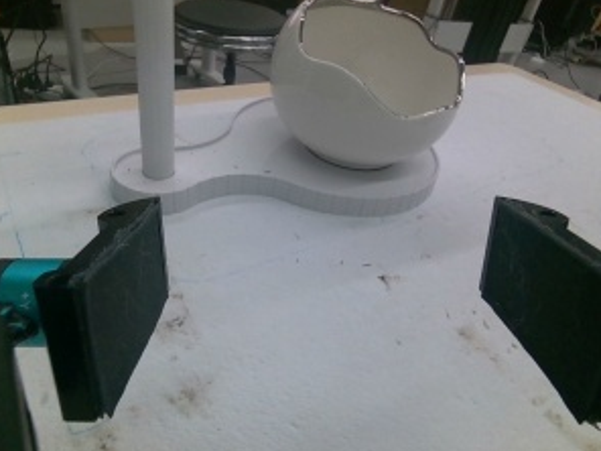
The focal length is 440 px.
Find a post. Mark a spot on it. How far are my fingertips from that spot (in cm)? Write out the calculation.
Where the fingertips would meet: at (324, 248), depth ≈ 11.4 cm
Post: at (155, 76), depth ≈ 23.8 cm
Ahead = object depth - fingertip depth = 23.8 - 11.4 = 12.4 cm
Right of the fingertips ≈ -8.1 cm
Down from the fingertips ≈ -8.5 cm
Total distance = sqrt(ahead^2 + right^2 + down^2) = sqrt(12.4^2 + (-8.1)^2 + (-8.5)^2) = 17.1 cm
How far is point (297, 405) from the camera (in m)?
0.183
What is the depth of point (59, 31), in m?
2.378
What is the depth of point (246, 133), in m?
0.341
